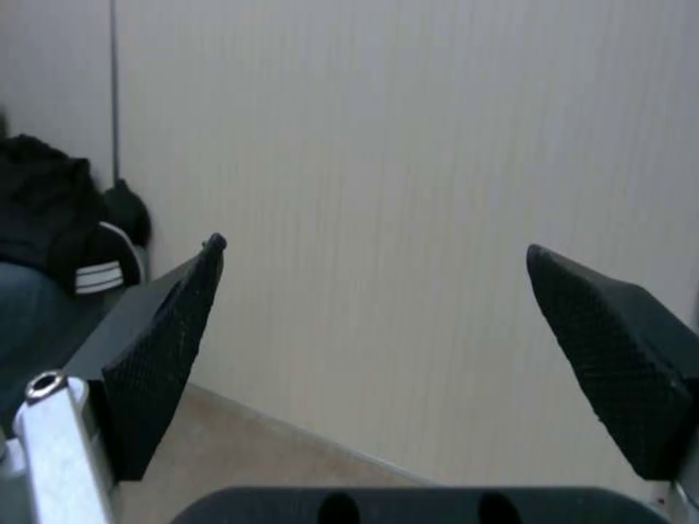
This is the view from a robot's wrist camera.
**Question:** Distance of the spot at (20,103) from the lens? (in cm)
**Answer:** Close to 104.6 centimetres.

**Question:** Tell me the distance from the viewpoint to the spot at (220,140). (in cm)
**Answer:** Its depth is about 85.4 centimetres.

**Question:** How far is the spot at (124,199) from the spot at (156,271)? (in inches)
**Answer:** I get 6.3 inches.

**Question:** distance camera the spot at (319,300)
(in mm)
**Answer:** 821 millimetres.

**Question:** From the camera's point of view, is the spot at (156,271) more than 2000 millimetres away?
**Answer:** No

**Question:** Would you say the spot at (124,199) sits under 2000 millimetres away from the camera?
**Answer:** Yes

